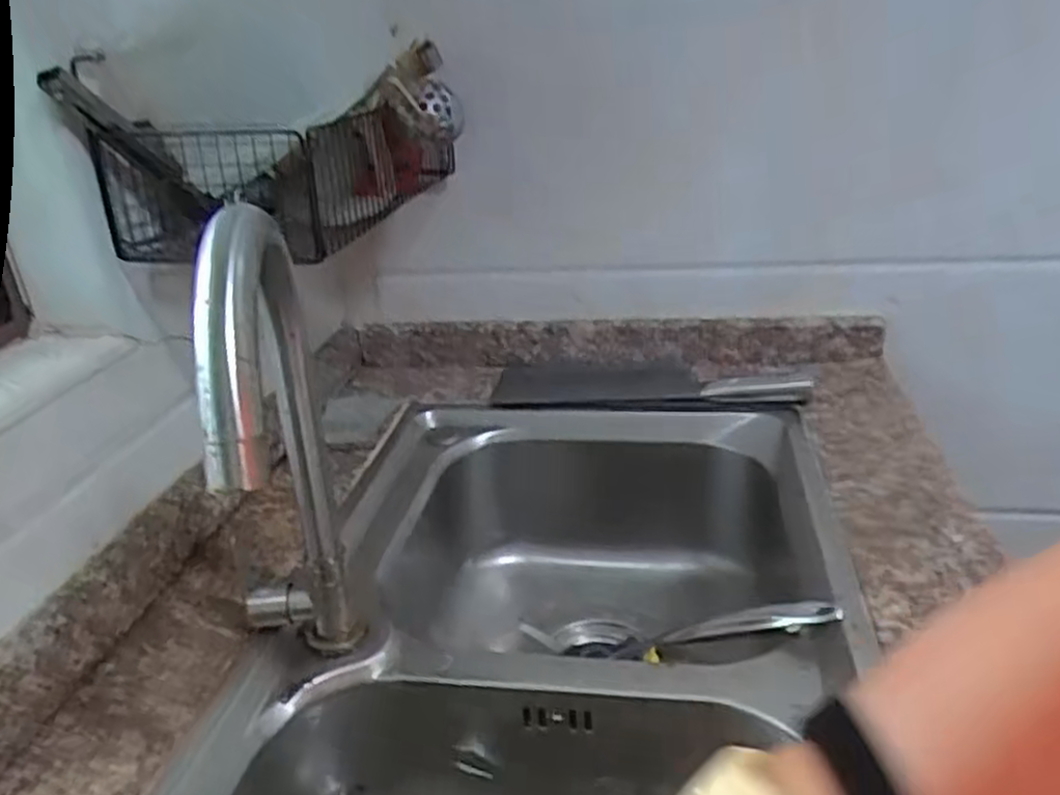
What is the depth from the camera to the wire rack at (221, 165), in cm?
67.0
